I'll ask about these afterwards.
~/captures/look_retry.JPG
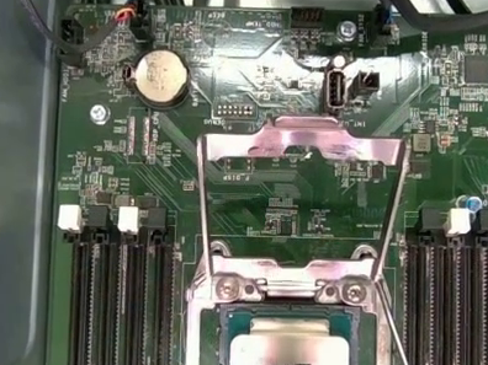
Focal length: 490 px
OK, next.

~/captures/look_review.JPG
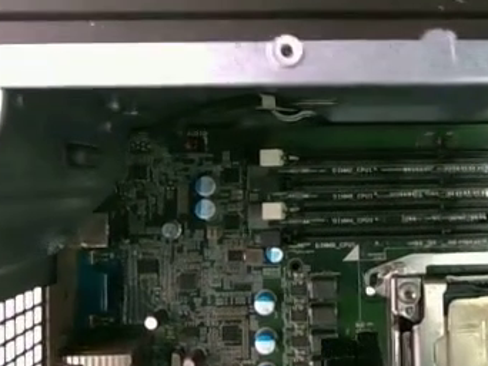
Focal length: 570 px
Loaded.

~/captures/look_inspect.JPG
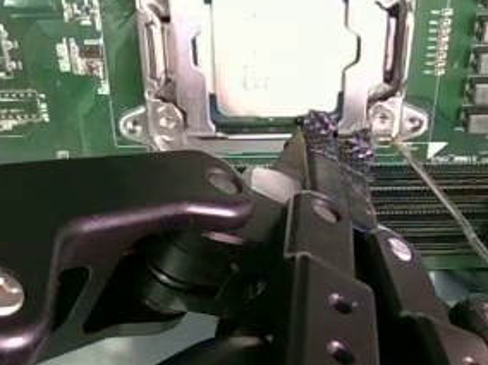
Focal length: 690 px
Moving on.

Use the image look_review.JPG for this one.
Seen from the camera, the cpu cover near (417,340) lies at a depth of 8.7 inches.
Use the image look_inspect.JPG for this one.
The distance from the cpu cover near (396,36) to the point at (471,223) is 3.1 inches.
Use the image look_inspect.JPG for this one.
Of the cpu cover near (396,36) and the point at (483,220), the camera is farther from the point at (483,220).
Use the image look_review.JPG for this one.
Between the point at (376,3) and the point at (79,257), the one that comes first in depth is the point at (376,3).
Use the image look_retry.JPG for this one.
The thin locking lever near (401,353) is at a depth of 7.0 inches.
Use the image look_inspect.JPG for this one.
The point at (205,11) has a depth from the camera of 8.0 inches.
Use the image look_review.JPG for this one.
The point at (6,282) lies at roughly 6.9 inches from the camera.
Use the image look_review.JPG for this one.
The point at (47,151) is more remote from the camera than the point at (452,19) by 2.2 inches.
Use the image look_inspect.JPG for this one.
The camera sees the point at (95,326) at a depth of 4.0 inches.
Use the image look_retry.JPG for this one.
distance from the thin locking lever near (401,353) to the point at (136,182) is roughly 4.6 inches
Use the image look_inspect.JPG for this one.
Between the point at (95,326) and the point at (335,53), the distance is 5.3 inches.
